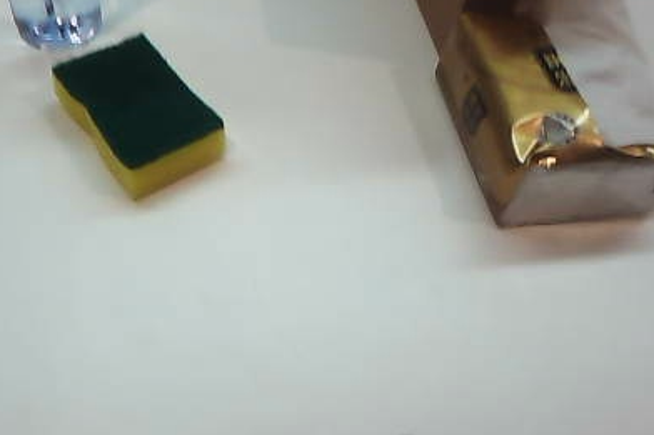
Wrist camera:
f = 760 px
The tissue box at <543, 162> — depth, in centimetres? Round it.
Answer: 43
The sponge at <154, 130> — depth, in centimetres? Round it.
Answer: 46
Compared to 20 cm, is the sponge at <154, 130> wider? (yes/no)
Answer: No.
